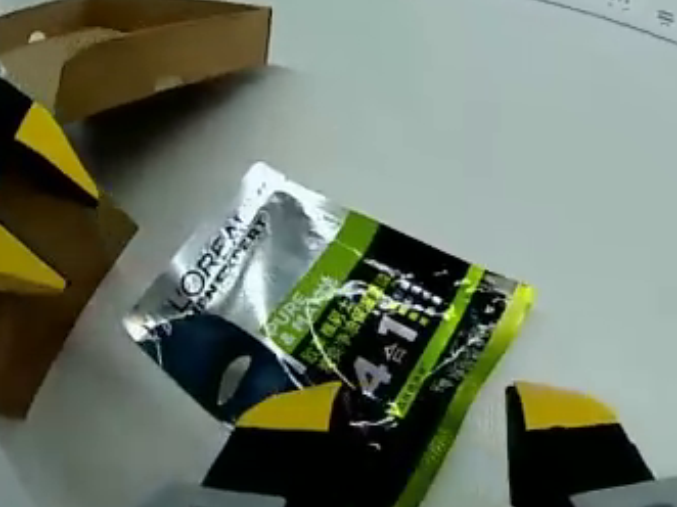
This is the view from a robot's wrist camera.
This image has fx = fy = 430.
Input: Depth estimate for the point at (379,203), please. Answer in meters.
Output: 0.212m.
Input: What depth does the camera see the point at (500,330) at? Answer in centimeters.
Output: 16.6cm.
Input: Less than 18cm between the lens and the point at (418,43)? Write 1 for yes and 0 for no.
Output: 0
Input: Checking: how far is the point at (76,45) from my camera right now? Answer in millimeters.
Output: 321mm.
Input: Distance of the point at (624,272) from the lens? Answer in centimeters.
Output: 16.3cm.
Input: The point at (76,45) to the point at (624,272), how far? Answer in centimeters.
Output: 46.1cm.
